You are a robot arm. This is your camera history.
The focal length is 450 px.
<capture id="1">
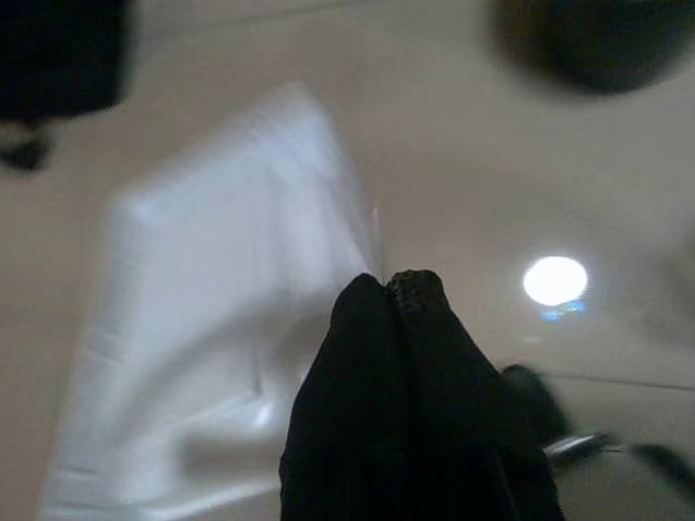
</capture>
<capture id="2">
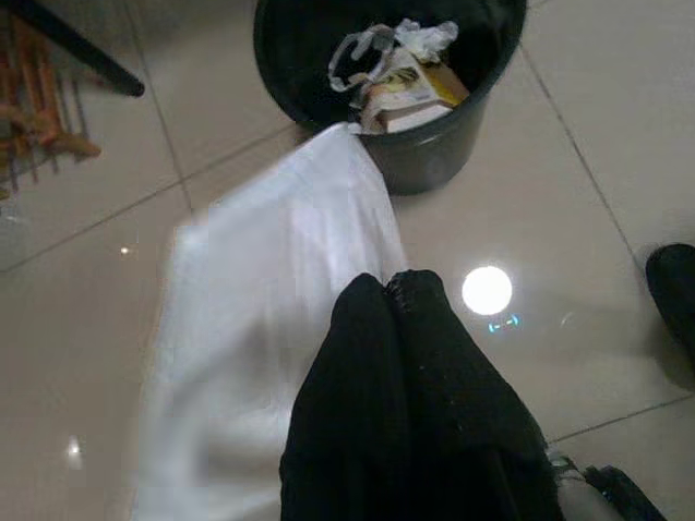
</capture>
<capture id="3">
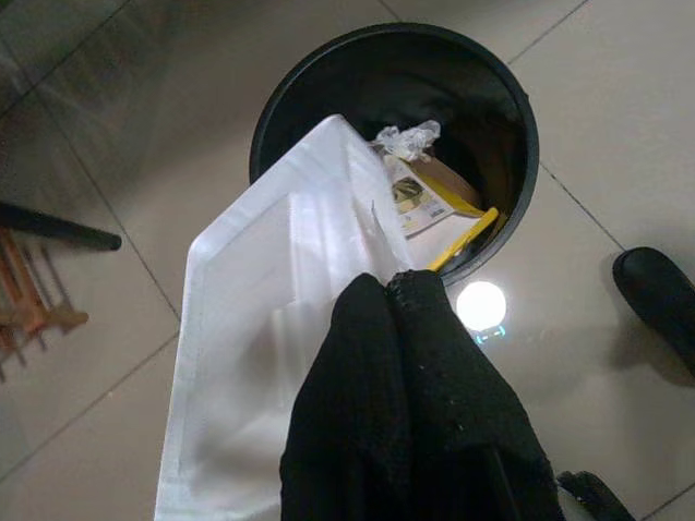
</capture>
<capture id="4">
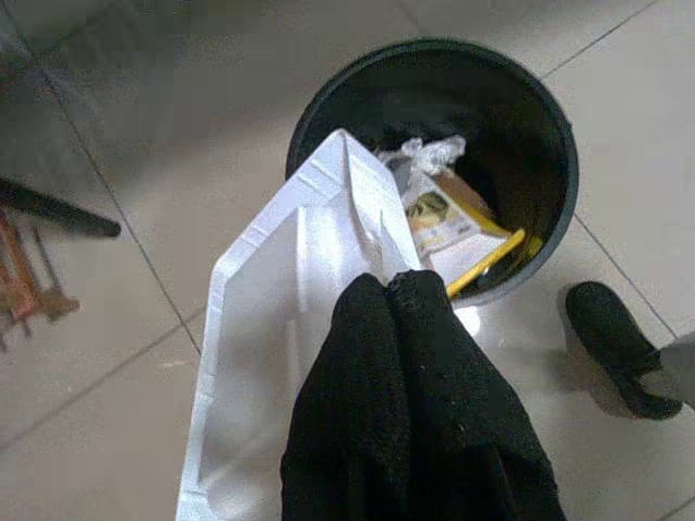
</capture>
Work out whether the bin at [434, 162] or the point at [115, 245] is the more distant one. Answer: The point at [115, 245]
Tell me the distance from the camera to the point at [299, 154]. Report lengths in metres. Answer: 0.411 metres
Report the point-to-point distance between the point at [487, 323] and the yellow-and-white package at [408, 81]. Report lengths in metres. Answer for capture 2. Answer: 0.329 metres
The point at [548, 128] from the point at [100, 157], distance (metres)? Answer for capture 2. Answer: 0.727 metres
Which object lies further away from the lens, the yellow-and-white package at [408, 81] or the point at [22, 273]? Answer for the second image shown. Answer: The point at [22, 273]
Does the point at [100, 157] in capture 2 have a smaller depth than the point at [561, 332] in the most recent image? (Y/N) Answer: N
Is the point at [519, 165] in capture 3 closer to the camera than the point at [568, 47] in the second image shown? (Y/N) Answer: Y
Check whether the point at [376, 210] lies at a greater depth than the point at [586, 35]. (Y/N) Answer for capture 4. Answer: N
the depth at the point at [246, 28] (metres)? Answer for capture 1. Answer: 0.826 metres
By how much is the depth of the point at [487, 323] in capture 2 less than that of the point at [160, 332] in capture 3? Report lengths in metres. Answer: 0.094 metres
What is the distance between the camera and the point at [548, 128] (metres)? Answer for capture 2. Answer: 0.612 metres
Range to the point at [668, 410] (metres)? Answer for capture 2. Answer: 0.544 metres
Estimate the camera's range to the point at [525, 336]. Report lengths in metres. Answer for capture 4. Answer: 0.606 metres
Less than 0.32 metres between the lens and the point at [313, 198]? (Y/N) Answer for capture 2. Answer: Y
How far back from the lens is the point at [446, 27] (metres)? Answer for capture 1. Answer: 0.804 metres
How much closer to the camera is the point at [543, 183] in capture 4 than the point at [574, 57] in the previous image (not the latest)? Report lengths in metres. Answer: 0.205 metres
